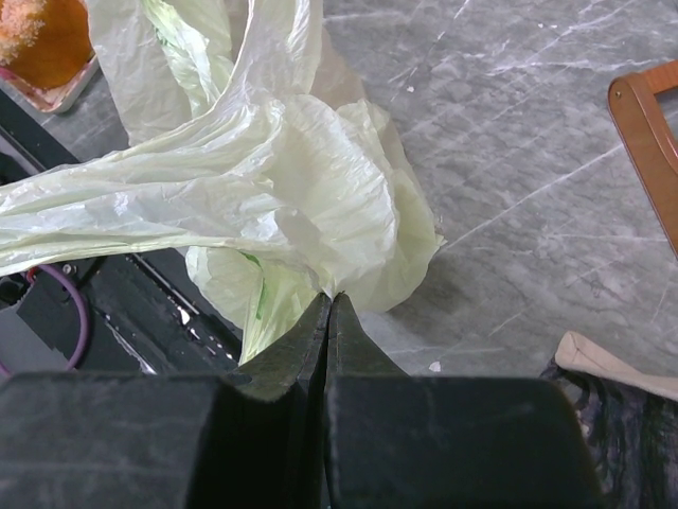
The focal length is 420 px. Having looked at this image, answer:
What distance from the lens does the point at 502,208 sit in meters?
0.343

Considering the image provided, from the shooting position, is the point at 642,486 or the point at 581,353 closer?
the point at 642,486

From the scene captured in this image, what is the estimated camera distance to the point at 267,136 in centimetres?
15.7

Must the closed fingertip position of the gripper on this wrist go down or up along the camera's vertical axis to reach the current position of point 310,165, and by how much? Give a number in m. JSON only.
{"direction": "up", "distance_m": 0.052}

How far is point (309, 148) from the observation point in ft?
0.541

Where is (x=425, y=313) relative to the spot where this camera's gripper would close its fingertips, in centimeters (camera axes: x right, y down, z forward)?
(7.0, 3.2, 19.6)

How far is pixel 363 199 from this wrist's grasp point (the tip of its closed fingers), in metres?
0.044

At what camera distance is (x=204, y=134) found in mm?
150

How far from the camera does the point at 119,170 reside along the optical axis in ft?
0.431

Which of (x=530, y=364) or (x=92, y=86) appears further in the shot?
(x=92, y=86)

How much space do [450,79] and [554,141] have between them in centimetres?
10.5

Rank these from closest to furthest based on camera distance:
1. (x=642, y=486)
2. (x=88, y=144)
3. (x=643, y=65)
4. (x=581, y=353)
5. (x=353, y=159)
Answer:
(x=353, y=159)
(x=642, y=486)
(x=581, y=353)
(x=643, y=65)
(x=88, y=144)

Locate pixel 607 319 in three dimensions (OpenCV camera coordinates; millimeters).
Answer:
(198, 51, 313)

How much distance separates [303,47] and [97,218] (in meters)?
0.115

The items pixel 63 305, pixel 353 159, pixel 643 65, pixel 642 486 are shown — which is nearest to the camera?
pixel 353 159

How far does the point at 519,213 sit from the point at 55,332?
463mm

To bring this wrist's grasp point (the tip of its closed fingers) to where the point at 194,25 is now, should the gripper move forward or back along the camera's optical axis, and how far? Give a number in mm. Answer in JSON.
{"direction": "forward", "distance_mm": 36}

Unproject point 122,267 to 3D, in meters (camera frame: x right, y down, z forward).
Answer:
(-0.229, 0.016, 0.422)

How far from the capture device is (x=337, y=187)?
165mm

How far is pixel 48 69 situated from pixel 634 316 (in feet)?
2.006

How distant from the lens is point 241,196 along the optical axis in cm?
13.6

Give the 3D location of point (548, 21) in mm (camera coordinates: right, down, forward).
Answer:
(174, -199, 356)

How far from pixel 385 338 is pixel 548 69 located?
0.267 m

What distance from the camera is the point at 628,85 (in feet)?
0.986

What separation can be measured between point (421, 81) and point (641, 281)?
244 mm

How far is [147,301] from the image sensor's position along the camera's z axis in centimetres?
40.9
